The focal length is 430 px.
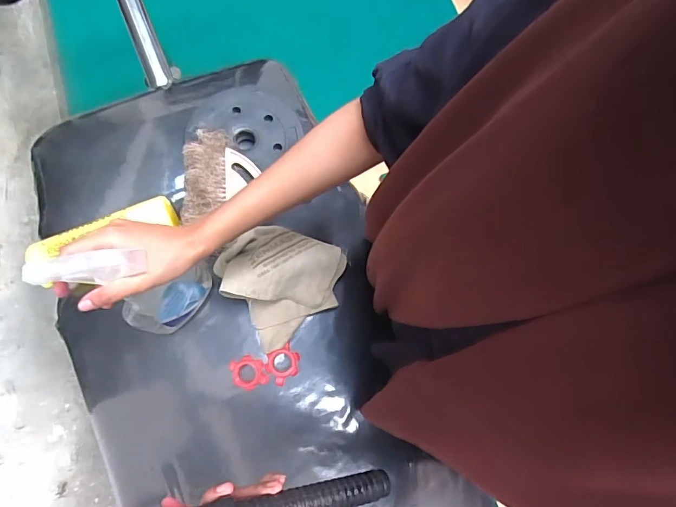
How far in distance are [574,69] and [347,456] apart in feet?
1.619

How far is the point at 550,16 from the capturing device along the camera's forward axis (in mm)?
201

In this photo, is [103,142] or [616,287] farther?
[103,142]

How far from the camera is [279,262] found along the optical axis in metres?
0.511

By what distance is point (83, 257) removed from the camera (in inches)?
13.71

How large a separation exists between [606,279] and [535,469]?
96mm

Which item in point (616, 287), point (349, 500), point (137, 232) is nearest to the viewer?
point (616, 287)

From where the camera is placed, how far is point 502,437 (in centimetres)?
22.3

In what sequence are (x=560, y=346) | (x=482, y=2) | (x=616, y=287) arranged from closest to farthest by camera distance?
1. (x=616, y=287)
2. (x=560, y=346)
3. (x=482, y=2)

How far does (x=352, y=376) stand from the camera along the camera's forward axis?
21.15 inches

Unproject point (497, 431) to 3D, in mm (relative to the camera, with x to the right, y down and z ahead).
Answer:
(82, 92, 227)

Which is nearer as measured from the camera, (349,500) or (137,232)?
(349,500)

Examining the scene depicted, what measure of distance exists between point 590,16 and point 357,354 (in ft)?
1.422

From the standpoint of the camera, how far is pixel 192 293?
0.516 metres

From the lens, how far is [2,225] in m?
1.191

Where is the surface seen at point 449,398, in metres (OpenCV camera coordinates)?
(0.069, 0.090, 0.274)

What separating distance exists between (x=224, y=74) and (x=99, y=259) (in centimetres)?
51.0

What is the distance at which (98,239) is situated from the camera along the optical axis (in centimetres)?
36.7

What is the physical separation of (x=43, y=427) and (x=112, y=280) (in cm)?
97.5

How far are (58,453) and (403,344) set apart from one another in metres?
1.043

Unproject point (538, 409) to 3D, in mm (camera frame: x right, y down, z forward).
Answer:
(89, 69, 196)

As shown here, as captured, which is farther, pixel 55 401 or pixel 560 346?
pixel 55 401

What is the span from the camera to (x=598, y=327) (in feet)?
0.564
